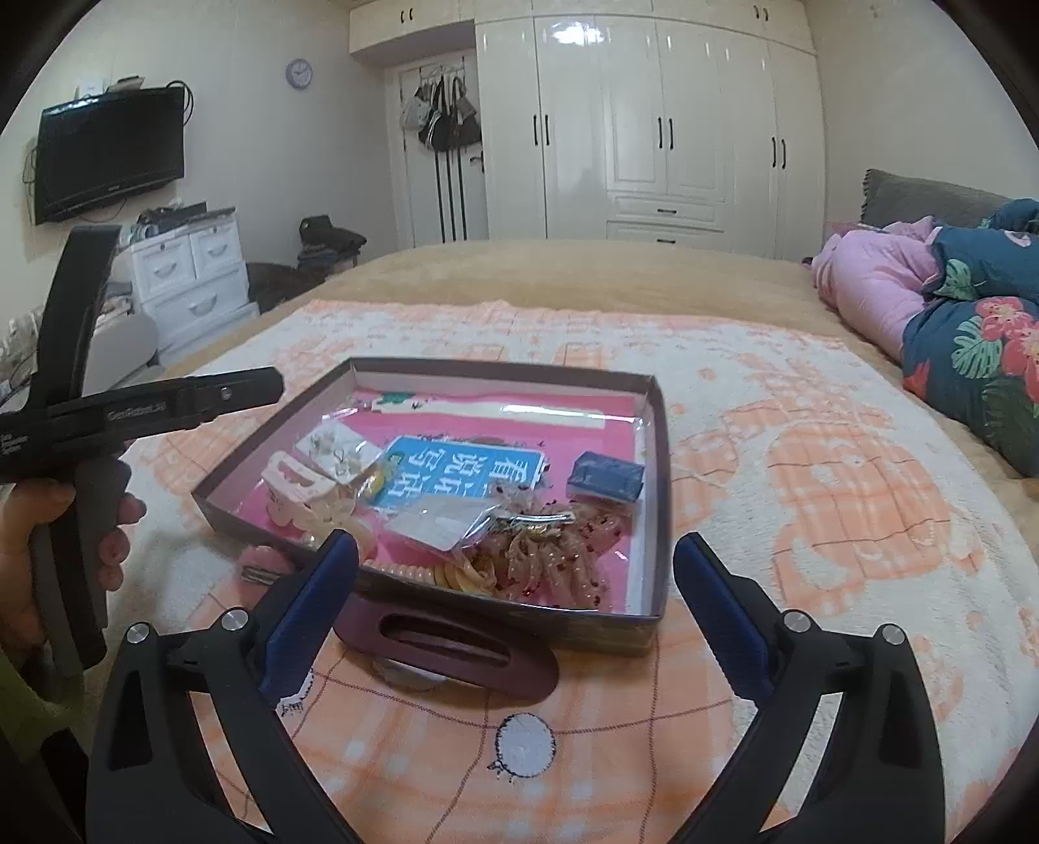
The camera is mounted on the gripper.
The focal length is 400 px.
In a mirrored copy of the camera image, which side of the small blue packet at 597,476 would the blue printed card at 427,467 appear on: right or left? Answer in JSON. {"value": "right"}
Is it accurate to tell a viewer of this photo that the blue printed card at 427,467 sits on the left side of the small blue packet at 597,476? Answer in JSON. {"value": "yes"}
